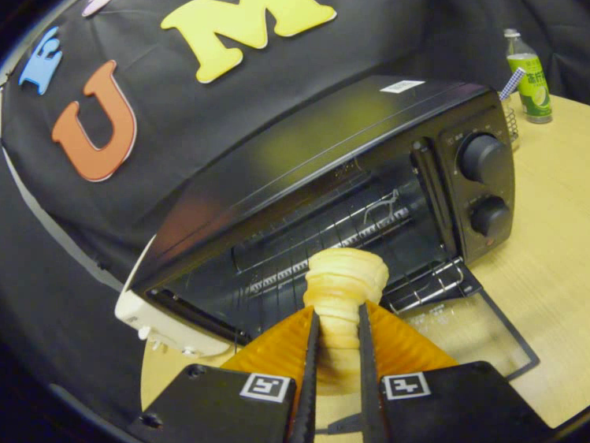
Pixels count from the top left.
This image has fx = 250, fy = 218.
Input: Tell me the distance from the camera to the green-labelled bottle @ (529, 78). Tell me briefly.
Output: 18.9cm from the camera.
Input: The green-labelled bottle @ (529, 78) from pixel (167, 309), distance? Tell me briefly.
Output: It comes to 57.8cm.
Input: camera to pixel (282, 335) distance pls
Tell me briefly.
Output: I'd estimate 10.9cm.
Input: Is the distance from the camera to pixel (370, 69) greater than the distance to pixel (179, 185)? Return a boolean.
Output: False
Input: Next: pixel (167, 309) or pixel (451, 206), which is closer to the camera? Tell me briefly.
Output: Pixel (451, 206) is nearer.
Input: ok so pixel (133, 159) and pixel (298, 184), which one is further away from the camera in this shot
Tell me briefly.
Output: Pixel (133, 159), by depth.
